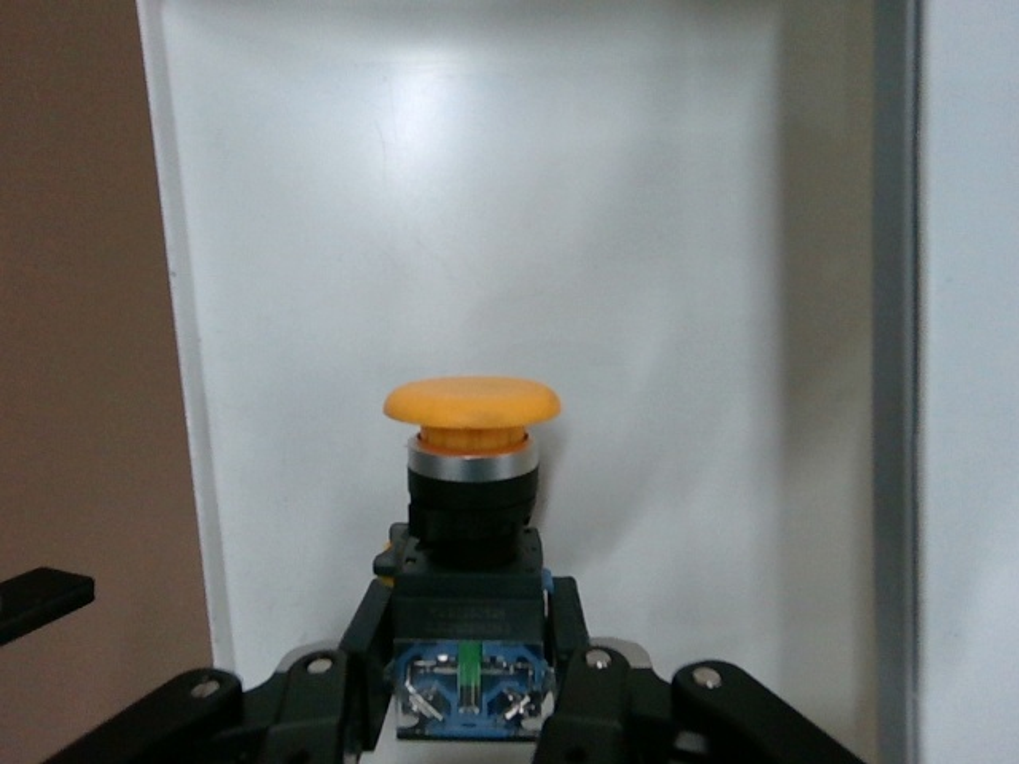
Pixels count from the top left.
The overall length of the yellow button works out to 4 cm.
